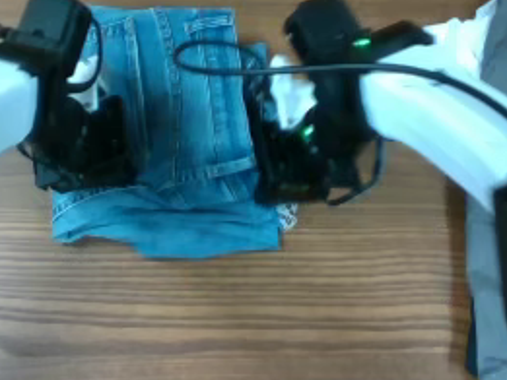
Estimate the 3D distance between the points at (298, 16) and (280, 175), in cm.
14.0
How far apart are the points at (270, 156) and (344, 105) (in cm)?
13.3
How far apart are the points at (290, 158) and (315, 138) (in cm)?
3.9
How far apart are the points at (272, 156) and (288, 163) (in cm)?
1.6
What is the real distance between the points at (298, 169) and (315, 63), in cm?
10.2
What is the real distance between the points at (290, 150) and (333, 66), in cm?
13.9
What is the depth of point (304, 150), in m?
0.78
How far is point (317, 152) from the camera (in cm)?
77.4
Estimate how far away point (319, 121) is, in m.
0.77
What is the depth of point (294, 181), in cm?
79.1
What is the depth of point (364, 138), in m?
0.74
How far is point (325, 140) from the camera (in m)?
0.76
